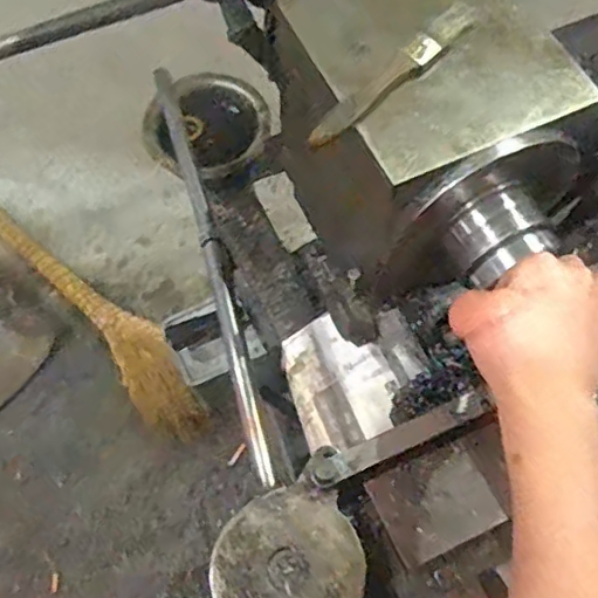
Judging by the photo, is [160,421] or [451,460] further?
[160,421]

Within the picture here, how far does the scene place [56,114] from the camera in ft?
5.511

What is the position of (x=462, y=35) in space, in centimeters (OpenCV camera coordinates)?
(10.9, -17.5, 47.1)

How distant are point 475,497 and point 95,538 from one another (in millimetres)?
1029

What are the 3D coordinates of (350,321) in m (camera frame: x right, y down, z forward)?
(0.044, 0.019, 0.587)

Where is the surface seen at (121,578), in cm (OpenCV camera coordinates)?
(-33.1, 52.0, 125.7)

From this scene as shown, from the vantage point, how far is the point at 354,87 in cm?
44.9

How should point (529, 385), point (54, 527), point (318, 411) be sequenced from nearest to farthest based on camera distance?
point (529, 385)
point (318, 411)
point (54, 527)

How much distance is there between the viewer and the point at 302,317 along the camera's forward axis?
0.717 m

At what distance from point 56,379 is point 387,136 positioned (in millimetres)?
1177

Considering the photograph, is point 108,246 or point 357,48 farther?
point 108,246

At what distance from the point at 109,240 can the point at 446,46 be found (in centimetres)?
125.2

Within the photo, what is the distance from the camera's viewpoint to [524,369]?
377 mm

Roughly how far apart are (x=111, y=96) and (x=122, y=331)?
62.3 centimetres

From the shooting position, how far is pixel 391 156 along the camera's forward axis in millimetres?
432

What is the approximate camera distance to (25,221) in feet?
5.323

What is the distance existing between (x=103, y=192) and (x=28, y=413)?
21.96 inches

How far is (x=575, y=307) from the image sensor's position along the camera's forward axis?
0.385m

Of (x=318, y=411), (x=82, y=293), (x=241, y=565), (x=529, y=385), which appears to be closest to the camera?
(x=529, y=385)

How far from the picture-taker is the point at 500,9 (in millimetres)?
484

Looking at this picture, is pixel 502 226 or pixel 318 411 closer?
pixel 502 226

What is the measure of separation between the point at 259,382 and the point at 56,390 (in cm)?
71.0

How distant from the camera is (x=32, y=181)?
175.7 cm
